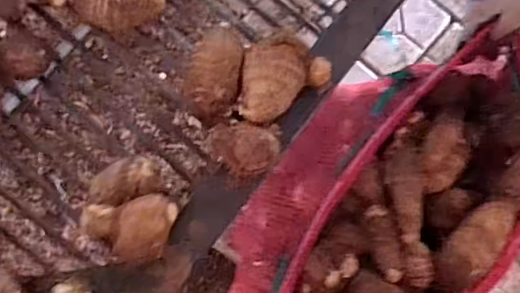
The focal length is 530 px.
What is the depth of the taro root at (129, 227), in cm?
38.1
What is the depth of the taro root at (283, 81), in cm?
40.9
